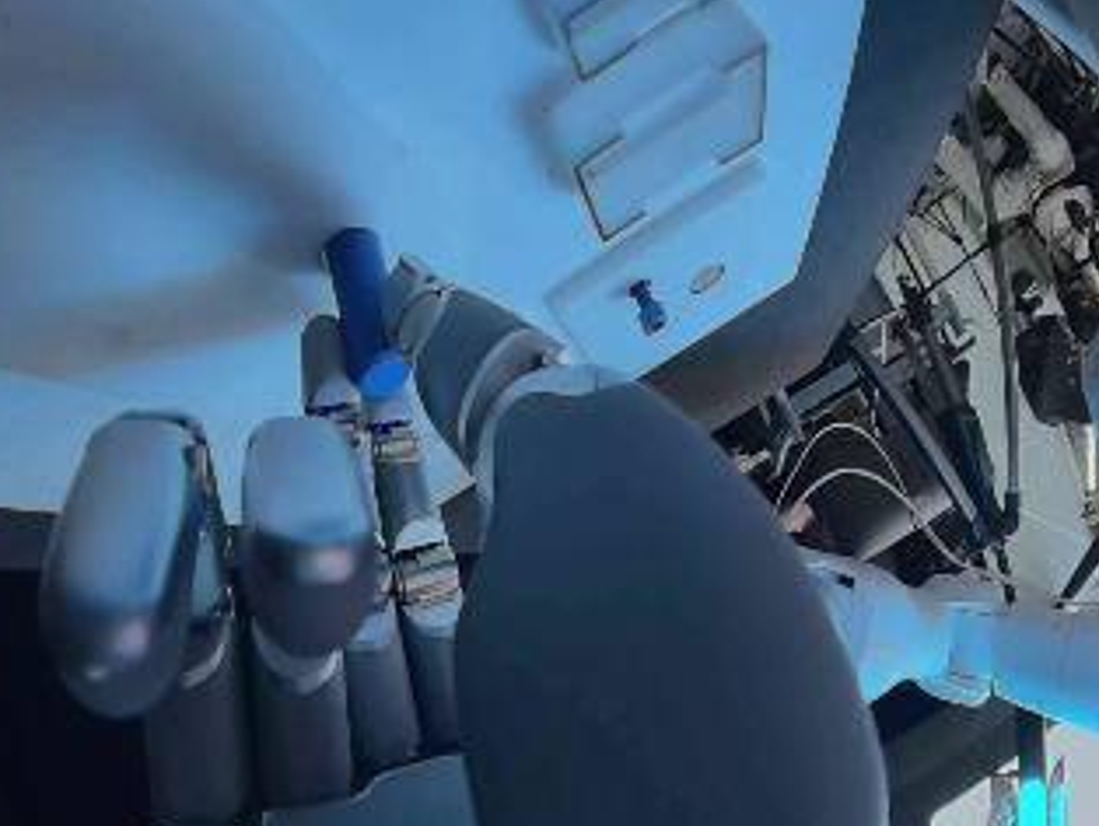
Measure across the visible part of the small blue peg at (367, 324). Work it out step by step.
Physical span: about 4.2 cm
Opposite edges: (347, 228), (382, 392)
Span in the image = sqrt((382 - 347)^2 + (392 - 228)^2) = 168 px
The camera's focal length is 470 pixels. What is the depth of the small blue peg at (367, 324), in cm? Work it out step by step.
Distance from the camera = focal length * physical span / span in the image = 470 * 4.2 / 168 = 11.8 cm
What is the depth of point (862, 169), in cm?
21.3
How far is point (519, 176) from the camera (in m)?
0.144
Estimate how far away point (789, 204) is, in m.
0.216
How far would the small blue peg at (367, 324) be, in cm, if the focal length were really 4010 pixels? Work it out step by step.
Distance from the camera = focal length * physical span / span in the image = 4010 * 4.2 / 168 = 100.2 cm
